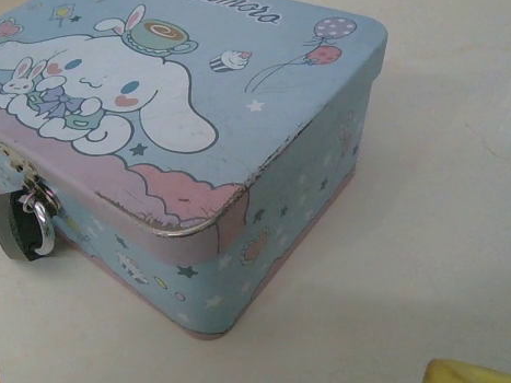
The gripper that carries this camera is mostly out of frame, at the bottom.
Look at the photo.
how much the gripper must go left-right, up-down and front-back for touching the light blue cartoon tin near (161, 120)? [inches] left: 0.7 inches / up: 1.5 inches / forward: 3.0 inches
